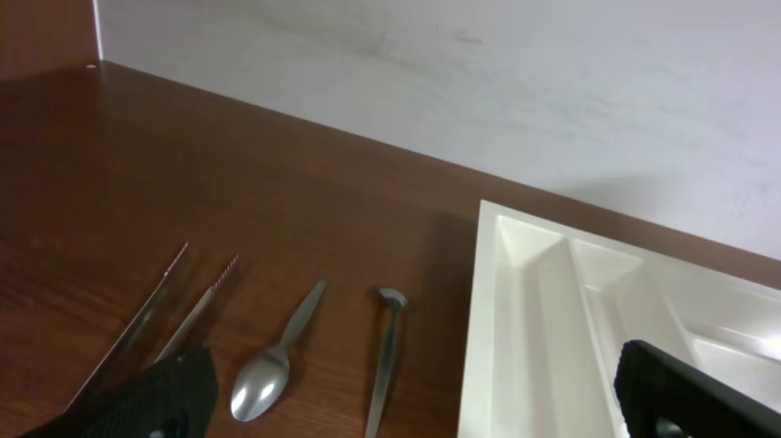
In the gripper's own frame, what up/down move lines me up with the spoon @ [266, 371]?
down by 5.0 inches
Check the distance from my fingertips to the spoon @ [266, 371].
7.8 inches
